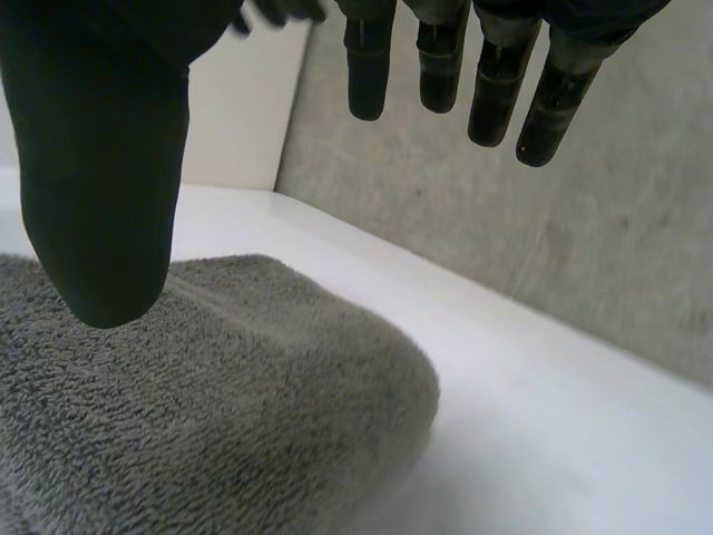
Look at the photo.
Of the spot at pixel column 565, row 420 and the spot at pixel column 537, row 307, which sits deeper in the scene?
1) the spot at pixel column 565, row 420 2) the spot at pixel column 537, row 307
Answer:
2)
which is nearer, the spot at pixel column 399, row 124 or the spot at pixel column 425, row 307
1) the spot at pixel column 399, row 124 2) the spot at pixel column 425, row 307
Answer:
2)
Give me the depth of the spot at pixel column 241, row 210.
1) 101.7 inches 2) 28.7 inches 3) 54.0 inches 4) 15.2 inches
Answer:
2)
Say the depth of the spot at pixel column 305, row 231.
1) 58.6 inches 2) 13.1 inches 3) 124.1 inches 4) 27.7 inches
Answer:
4)
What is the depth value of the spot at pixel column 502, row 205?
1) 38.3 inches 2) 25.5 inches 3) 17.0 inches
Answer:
2)
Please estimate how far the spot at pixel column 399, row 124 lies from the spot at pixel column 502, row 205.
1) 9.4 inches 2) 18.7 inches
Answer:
1)
